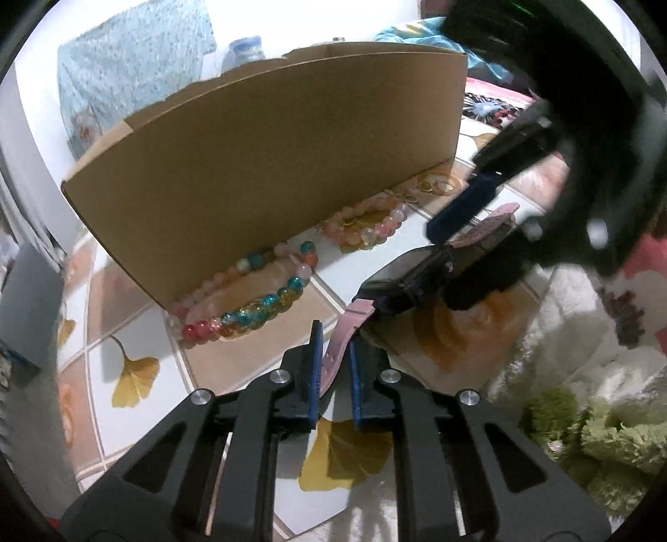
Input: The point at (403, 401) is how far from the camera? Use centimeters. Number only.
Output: 6.3
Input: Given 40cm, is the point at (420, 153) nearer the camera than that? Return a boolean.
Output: True
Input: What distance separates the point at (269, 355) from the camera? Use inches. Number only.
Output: 4.9
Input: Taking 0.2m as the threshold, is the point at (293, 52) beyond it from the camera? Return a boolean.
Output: True
